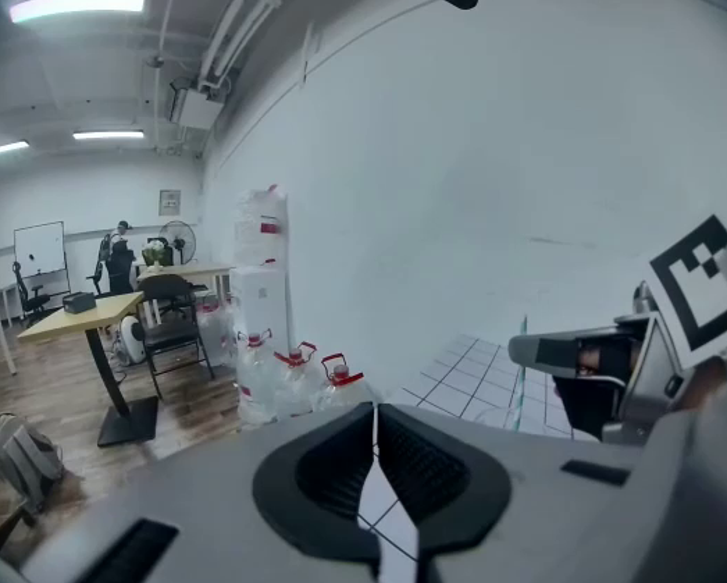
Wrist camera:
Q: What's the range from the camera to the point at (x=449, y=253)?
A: roughly 62.5 cm
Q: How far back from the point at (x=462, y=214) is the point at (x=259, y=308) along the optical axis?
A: roughly 65.9 cm
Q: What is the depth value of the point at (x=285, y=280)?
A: roughly 134.1 cm
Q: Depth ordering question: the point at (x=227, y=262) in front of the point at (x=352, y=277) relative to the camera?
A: no
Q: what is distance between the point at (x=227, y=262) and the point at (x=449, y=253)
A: roughly 281.9 cm
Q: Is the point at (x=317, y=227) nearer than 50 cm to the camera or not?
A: no
